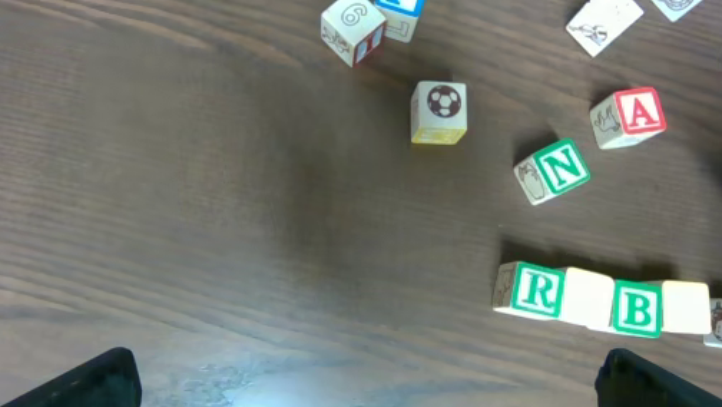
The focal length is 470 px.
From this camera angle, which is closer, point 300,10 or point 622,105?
point 622,105

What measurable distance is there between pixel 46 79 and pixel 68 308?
14.7 cm

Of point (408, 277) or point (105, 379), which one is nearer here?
point (105, 379)

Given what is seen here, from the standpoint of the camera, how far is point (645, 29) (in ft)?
1.123

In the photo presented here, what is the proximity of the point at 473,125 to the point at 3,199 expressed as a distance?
0.982 ft

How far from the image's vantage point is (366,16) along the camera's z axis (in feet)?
0.957

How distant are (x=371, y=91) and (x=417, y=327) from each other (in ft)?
0.516

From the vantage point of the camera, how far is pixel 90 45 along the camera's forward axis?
1.005ft

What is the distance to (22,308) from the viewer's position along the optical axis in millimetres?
269

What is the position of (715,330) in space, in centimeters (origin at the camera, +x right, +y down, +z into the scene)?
(22.0, 7.9, 28.2)

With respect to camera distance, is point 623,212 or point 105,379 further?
point 623,212

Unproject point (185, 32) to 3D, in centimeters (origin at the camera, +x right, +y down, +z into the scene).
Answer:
(-11.7, -11.5, 31.3)

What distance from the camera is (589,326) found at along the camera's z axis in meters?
0.265

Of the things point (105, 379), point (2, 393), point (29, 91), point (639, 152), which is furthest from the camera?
point (639, 152)

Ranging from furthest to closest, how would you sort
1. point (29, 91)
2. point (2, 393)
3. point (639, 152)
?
point (639, 152) > point (29, 91) > point (2, 393)

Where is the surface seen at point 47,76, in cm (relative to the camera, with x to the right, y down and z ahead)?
(-20.1, -8.2, 30.0)

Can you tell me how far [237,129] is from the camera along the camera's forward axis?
302mm

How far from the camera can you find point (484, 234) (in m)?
0.301

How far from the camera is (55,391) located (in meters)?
0.075

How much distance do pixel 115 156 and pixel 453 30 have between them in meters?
0.241

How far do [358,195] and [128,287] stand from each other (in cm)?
15.0

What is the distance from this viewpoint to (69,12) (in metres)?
0.310

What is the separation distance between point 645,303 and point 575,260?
4.8 centimetres
